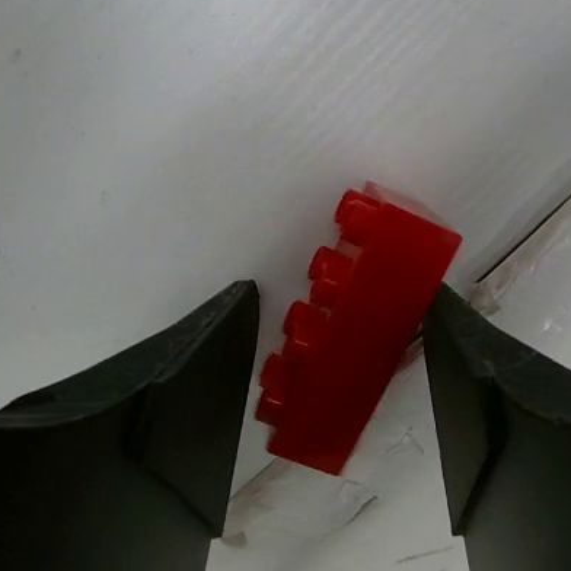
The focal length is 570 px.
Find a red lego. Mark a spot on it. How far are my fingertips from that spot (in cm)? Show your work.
Where the fingertips would meet: pixel (335, 293), depth ≈ 14.9 cm
Red lego: pixel (377, 280), depth ≈ 12.7 cm
Forward = object depth - fingertip depth = 12.7 - 14.9 = -2.2 cm
Right of the fingertips ≈ 1.0 cm
Down from the fingertips ≈ -0.5 cm
Distance = √(forward² + right² + down²) = √((-2.2)² + 1.0² + (-0.5)²) = 2.5 cm
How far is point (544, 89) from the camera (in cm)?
14.8
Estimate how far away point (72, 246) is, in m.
0.144
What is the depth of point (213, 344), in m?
0.105
